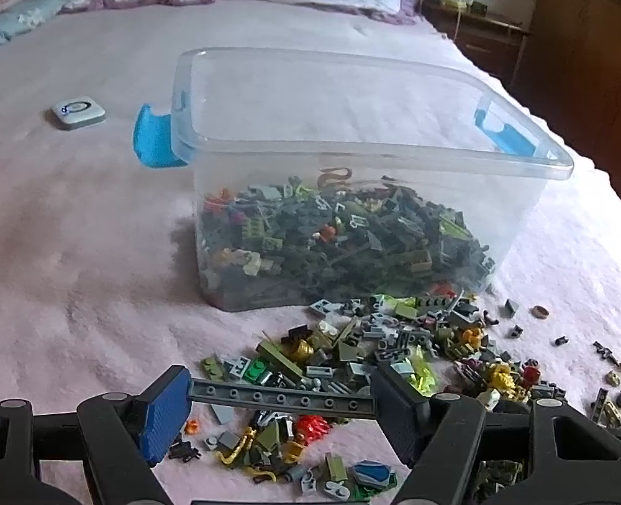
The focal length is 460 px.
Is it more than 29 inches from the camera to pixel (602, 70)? Yes.
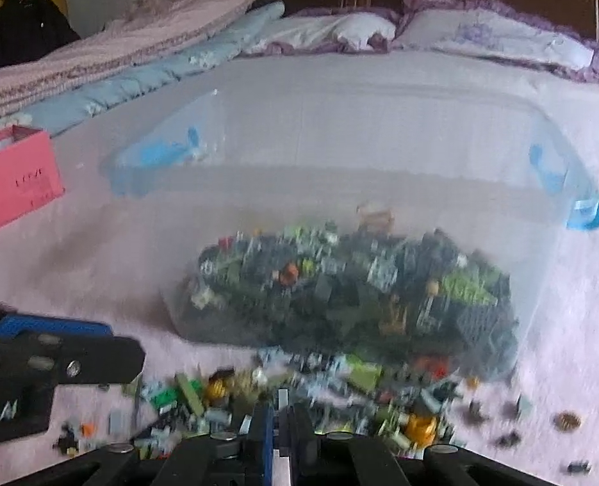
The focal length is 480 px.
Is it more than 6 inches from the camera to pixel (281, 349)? Yes.
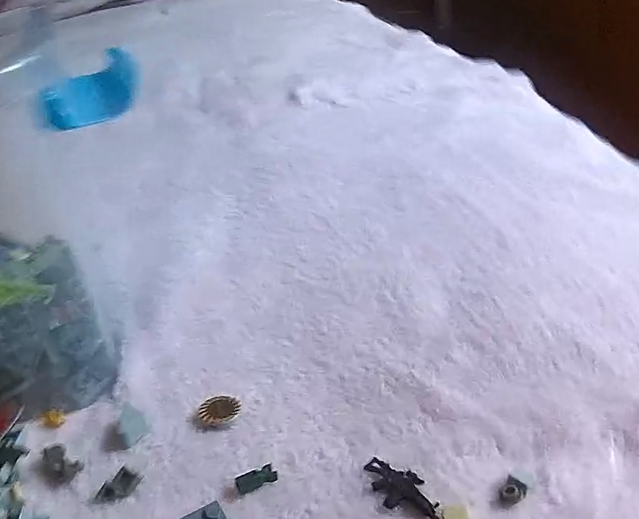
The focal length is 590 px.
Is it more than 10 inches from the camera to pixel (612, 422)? No.
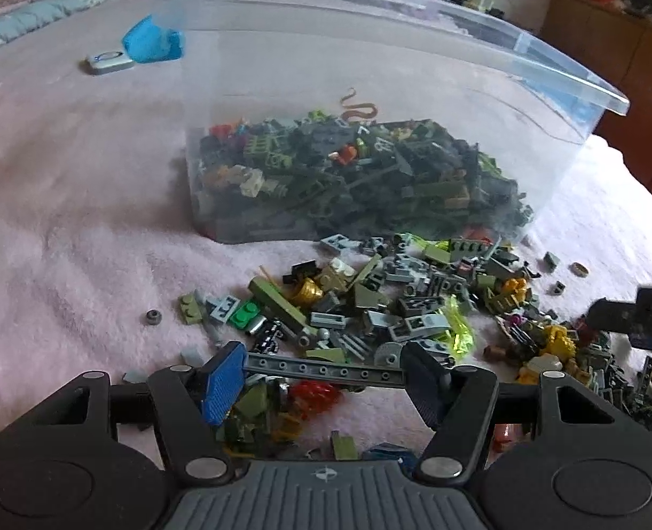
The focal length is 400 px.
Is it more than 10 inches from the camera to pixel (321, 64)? No.
